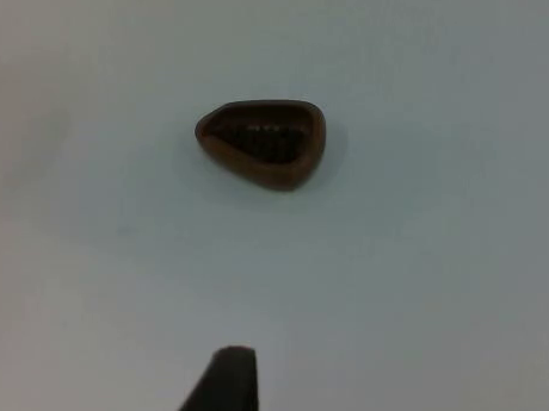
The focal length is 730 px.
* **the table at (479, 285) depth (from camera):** 45 cm.
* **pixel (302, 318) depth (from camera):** 44 cm.
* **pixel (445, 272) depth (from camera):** 46 cm.
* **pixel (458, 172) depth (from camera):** 51 cm.
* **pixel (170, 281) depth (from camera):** 47 cm.
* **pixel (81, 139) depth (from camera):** 55 cm.
